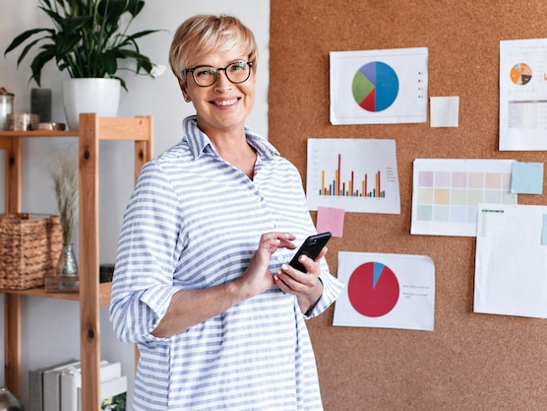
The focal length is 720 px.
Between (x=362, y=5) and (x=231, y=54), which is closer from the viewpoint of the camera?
(x=231, y=54)

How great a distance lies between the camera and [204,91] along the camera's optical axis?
1388 mm

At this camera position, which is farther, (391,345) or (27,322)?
(27,322)

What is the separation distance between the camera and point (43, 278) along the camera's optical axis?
2.45 m

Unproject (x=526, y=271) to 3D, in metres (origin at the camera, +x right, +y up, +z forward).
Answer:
(0.71, -0.18, 2.01)

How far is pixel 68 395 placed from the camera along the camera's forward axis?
2444 mm

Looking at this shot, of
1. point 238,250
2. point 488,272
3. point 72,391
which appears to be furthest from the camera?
point 72,391

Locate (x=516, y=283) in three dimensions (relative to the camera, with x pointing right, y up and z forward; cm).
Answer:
(68, -22, 203)

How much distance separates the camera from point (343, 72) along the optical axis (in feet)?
7.24

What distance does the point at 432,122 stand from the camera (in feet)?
6.91

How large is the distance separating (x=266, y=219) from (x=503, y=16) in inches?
41.7

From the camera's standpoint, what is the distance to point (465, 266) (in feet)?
6.86

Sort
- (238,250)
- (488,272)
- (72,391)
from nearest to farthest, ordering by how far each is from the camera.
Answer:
(238,250) → (488,272) → (72,391)

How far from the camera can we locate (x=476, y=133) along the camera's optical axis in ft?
6.77

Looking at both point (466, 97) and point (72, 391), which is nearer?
point (466, 97)

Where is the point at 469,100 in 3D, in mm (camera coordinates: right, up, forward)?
(563, 302, 2068)

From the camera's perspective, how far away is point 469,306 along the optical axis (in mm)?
2086

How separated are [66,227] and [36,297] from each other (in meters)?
0.50

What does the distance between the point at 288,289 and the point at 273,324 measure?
8 cm

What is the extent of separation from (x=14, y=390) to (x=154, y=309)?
5.98ft

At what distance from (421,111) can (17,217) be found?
1.45 metres

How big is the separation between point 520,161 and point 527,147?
4 centimetres

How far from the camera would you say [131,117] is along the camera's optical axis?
97.0 inches
